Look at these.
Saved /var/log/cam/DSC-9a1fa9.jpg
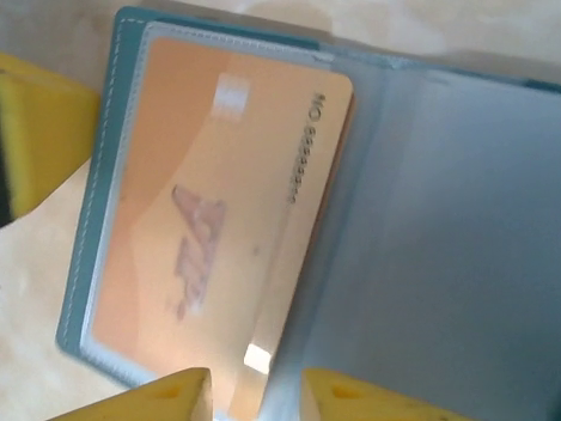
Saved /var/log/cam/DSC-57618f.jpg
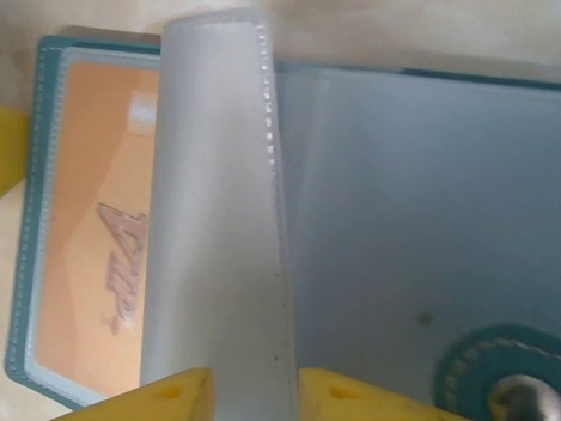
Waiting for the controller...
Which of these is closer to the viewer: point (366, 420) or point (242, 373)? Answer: point (366, 420)
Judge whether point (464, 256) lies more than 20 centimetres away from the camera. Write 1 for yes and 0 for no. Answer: 0
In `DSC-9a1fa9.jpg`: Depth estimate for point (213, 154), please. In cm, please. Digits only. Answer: 11.4
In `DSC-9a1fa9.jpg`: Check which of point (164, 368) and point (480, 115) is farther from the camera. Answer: point (164, 368)
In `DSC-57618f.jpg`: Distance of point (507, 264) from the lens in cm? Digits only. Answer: 9.1
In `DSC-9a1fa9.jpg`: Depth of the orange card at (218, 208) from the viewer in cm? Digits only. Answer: 11.4
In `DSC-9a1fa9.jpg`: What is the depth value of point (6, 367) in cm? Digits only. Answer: 16.3
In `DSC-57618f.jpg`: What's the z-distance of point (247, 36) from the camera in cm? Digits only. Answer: 10.8
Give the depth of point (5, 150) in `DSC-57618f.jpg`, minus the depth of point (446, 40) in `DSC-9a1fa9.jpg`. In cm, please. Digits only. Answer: 2.2
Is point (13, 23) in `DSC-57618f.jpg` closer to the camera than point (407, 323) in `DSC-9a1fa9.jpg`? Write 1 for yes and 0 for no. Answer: 0
